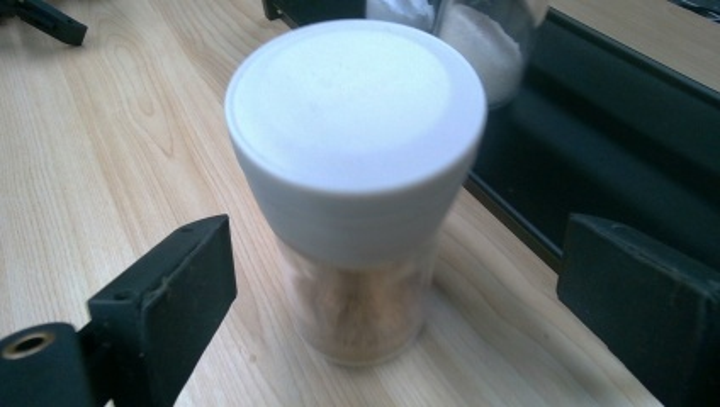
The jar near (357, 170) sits 2.7 in from the camera.
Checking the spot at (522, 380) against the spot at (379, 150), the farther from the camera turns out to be the spot at (522, 380).
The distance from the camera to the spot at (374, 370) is 6.7 in.
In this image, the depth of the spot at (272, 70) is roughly 3.3 in.
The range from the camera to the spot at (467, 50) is 8.6 in.
